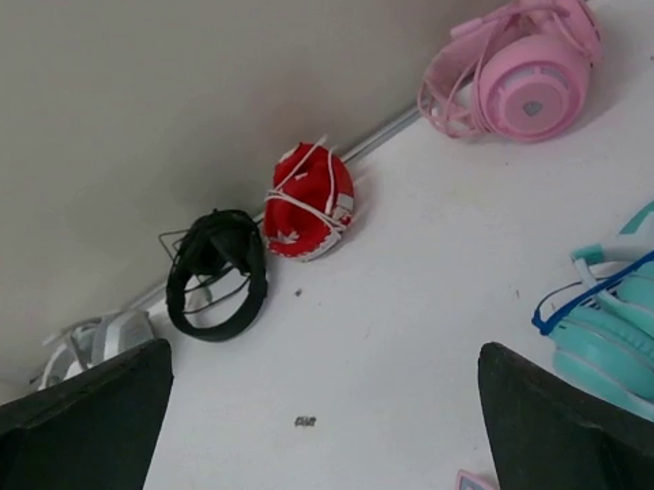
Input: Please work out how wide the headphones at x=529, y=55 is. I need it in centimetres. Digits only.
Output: 18.9
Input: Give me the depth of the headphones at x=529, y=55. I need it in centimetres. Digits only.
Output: 49.5
